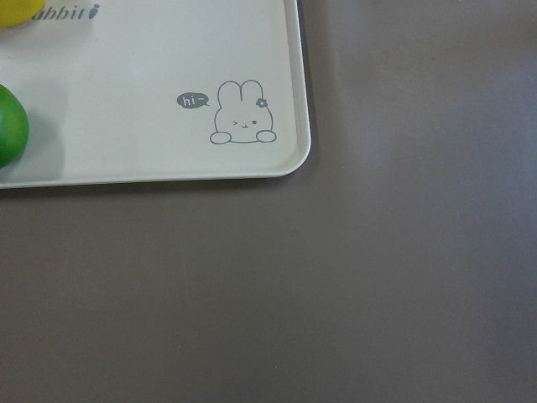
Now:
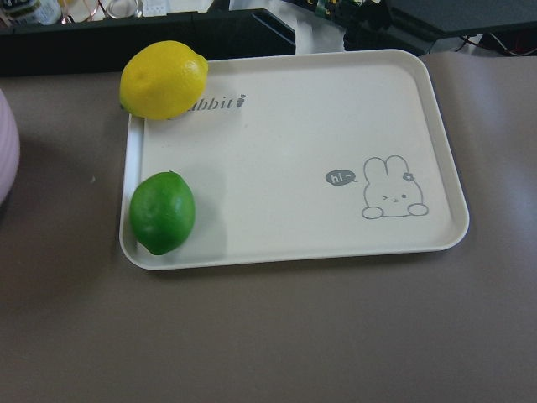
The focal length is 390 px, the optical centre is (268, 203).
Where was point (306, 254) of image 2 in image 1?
[147, 177]
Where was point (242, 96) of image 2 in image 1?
[96, 7]
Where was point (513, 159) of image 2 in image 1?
[367, 89]
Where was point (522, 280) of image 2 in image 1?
[354, 206]
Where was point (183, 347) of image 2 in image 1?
[11, 266]
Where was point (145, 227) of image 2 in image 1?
out of view
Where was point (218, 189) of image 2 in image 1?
[60, 107]
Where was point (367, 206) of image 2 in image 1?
[216, 130]
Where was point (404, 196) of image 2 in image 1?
[254, 122]
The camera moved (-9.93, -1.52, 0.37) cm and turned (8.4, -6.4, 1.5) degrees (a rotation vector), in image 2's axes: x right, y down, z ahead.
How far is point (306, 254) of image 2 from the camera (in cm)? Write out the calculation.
Match in image 1: (147, 177)
Lens distortion: small
Corrected for the turn = (147, 177) rotated by (-8.4, 6.4, -1.5) degrees = (193, 237)
Parallax in x = 193 − 306 = -113 px
Pixels from centre = 193 − 268 = -75 px
Depth = (focal length × move right − pixels from centre × move ahead) / parallax = (390 × (-9.93) − (-75) × 0.37) / (-113) = (-3872.7 − (-27.75)) / (-113) = -3844.95 / (-113) = 34.0 cm
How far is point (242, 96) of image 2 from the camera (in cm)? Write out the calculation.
Match in image 1: (96, 7)
Lens distortion: small
Corrected for the turn = (96, 7) rotated by (-8.4, 6.4, -1.5) degrees = (150, 84)
Parallax in x = 150 − 242 = -92 px
Pixels from centre = 150 − 268 = -118 px
Depth = (focal length × move right − pixels from centre × move ahead) / parallax = (390 × (-9.93) − (-118) × 0.37) / (-92) = (-3872.7 − (-43.66)) / (-92) = -3829.04 / (-92) = 41.6 cm
